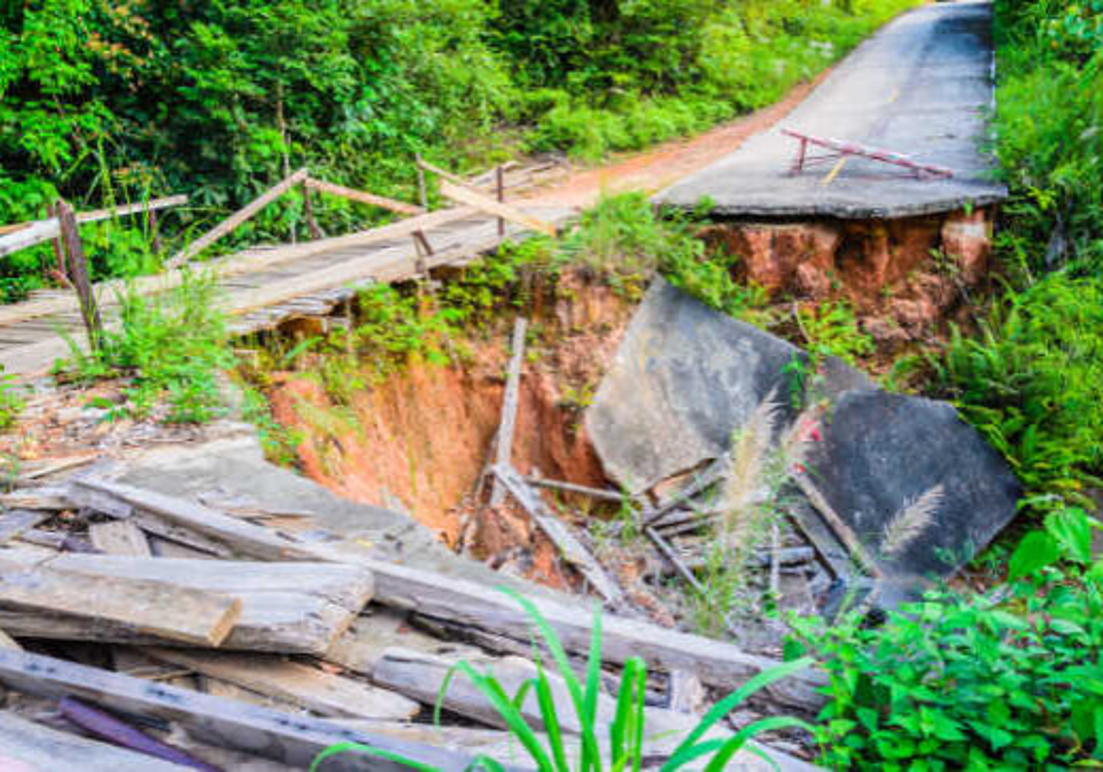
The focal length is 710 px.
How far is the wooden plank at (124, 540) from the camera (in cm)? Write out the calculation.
Edges: (88, 536), (148, 540)
Actual span ≈ 25.0 cm
Span in the image = √((148 − 88)² + (540 − 536)²) = 60 px
Depth = focal length × actual span ÷ span in the image = 710 × 25.0 ÷ 60 = 295.8 cm
